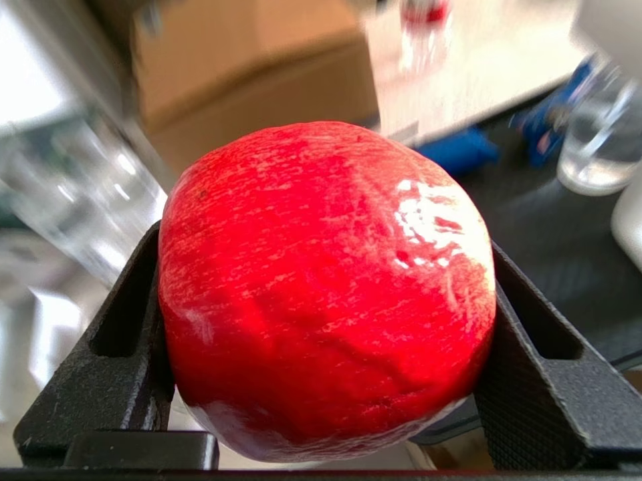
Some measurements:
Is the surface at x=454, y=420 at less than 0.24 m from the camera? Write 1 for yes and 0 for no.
0
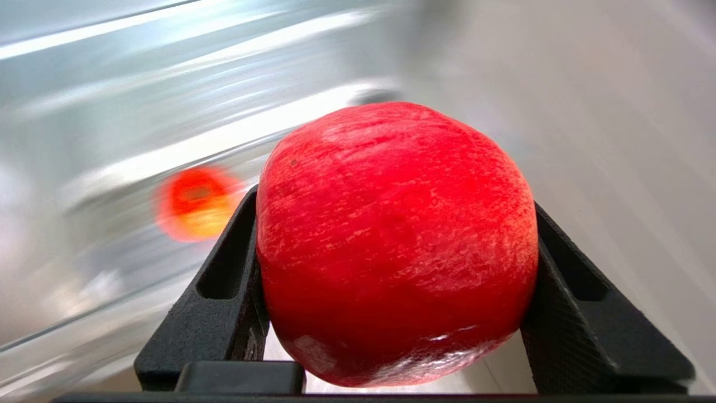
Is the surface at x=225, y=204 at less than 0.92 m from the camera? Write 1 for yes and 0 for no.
1
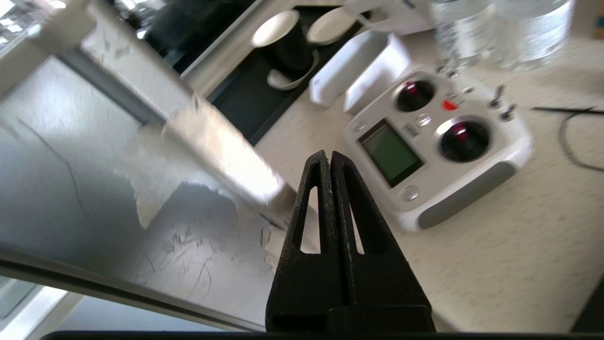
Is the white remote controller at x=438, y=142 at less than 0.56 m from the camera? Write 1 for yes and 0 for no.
1
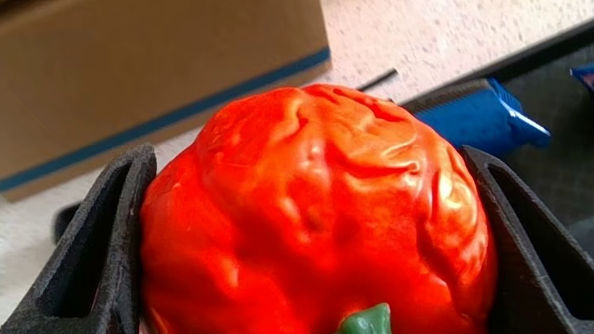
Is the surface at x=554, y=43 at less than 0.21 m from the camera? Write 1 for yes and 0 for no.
0
